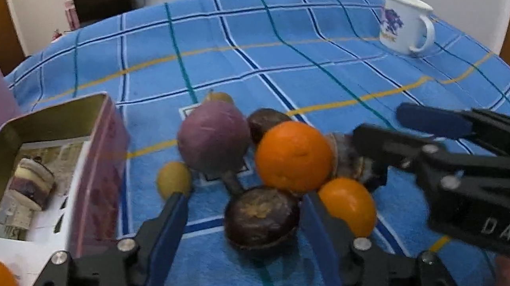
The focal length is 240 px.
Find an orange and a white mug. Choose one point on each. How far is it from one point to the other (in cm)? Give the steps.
Orange: pixel (294, 155), depth ≈ 13.1 cm
White mug: pixel (406, 21), depth ≈ 29.7 cm
Gap in the image plane ≈ 30.8 cm
Depth gap = 29.7 − 13.1 = 16.6 cm
Total distance = √(gap in the image plane² + depth gap²) = √(30.8² + 16.6²) = 35.0 cm
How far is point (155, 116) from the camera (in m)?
0.22
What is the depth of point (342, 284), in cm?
6.0
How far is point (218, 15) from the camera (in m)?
0.35
